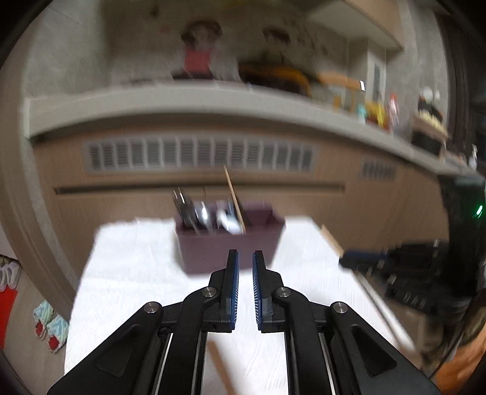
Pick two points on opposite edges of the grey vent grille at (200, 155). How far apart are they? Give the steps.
True size ~ 6.6 cm
Edge pixels: (200, 136), (200, 167)
Apparent size = 167 - 136 = 31 px
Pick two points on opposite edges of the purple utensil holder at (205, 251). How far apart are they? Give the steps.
True size ~ 17.0 cm
Edge pixels: (179, 245), (281, 231)
Apparent size = sqrt((281 - 179)**2 + (245 - 231)**2) = 103 px
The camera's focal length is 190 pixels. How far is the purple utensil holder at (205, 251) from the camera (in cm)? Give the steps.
Depth = focal length * true size / apparent size = 190 * 17.0 / 103 = 31.4 cm
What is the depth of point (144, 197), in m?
0.395
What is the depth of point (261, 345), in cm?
21.3
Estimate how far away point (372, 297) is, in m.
0.287
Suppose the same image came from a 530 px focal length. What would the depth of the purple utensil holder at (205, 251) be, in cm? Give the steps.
Depth = focal length * true size / apparent size = 530 * 17.0 / 103 = 87.5 cm
